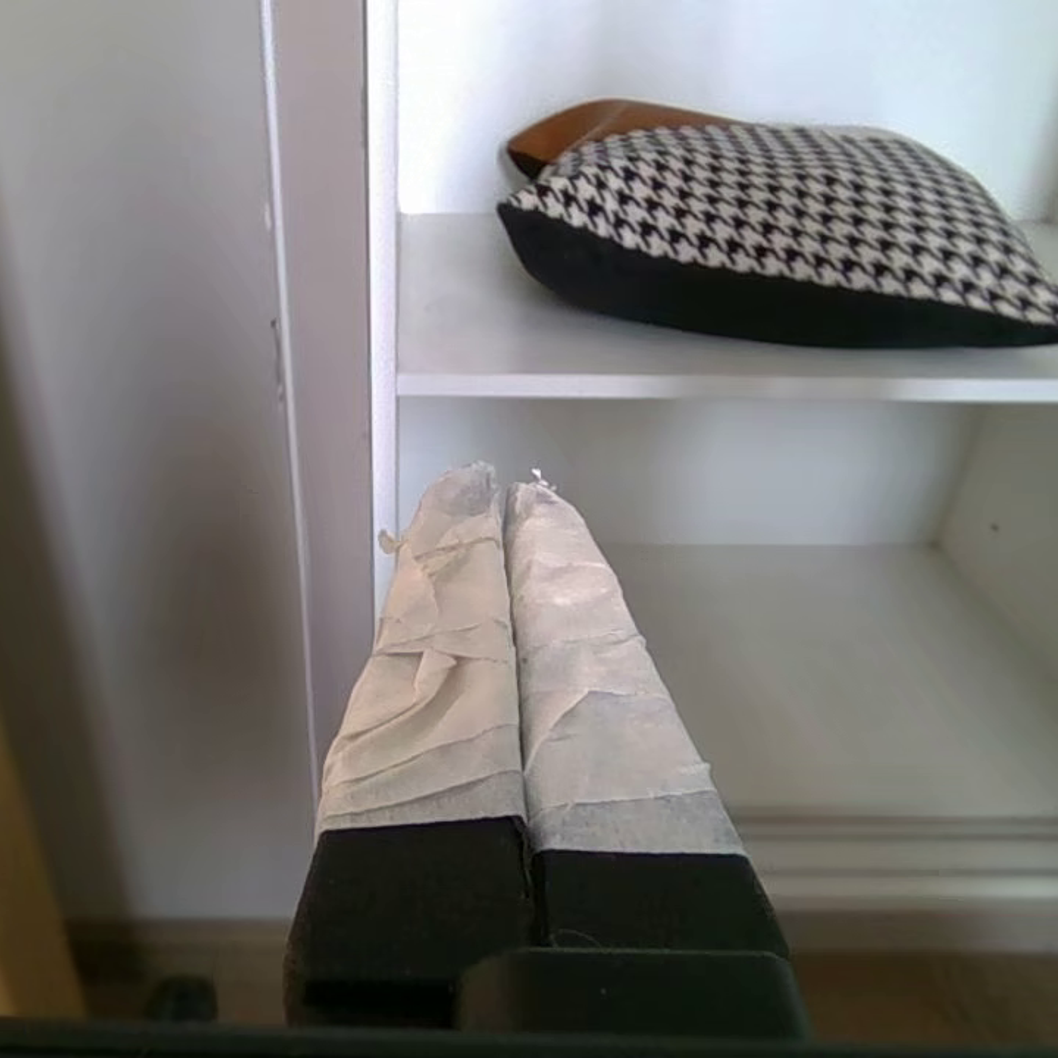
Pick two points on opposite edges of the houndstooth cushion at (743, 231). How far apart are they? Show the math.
Actual size ~ 38.6 cm
Endpoints: (504, 221), (1028, 245)
Size in pixels = sqrt((1028 - 504)**2 + (245 - 221)**2) = 525 px
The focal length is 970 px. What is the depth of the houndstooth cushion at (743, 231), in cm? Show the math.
Distance from the camera = focal length * actual size / size in pixels = 970 * 38.6 / 525 = 71.3 cm
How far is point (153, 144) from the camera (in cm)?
49.4
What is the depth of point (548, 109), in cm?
101.5
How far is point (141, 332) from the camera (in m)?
0.55
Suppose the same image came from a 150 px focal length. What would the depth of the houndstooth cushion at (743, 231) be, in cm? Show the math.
Distance from the camera = focal length * actual size / size in pixels = 150 * 38.6 / 525 = 11.0 cm
